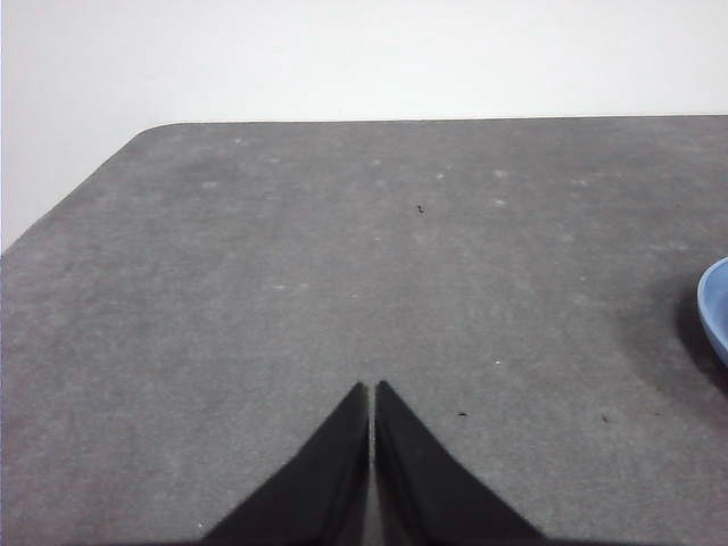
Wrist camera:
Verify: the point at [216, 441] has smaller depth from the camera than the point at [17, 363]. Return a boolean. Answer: True
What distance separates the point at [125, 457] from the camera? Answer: 9.8 in.
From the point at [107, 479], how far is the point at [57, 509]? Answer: 0.9 in.
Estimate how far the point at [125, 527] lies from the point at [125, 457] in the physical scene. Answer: 1.5 in.
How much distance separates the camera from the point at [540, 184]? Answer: 20.5 in.
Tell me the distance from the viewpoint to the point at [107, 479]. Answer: 9.4 in.
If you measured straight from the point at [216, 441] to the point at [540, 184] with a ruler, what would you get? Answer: 15.7 in.
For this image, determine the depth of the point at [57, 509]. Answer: 8.9 in.
